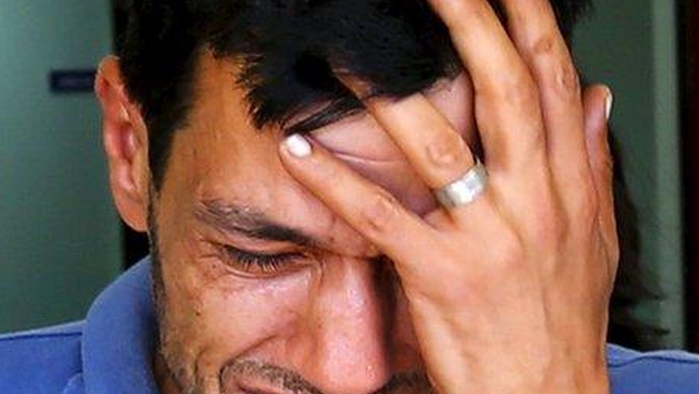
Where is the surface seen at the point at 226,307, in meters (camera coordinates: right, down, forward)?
(-0.08, 0.07, 1.25)

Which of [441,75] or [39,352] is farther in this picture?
[39,352]

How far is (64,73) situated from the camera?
403 inches

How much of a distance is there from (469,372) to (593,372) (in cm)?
8

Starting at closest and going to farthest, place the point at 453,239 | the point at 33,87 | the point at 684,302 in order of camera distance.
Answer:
1. the point at 453,239
2. the point at 684,302
3. the point at 33,87

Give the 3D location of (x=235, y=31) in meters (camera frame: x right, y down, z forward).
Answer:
(-0.07, -0.11, 1.22)

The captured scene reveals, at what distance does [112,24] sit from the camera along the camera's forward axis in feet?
33.6

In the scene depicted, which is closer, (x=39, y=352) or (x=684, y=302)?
(x=39, y=352)

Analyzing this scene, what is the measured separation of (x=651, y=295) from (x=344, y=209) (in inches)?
47.1

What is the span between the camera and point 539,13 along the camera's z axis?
45.8 inches

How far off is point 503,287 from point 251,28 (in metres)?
0.24

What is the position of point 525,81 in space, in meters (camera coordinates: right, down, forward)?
(0.10, -0.07, 1.13)

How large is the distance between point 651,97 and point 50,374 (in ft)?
11.3

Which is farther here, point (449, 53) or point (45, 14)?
point (45, 14)

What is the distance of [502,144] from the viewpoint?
1123 mm

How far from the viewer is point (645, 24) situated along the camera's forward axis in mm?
4989

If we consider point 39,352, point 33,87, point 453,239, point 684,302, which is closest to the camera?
point 453,239

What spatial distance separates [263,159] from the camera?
120 cm

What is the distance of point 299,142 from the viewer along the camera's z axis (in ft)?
3.78

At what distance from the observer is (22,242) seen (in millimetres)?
10312

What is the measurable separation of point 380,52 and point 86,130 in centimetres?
929

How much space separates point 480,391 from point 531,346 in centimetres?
4

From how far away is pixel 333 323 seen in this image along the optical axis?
1193 mm
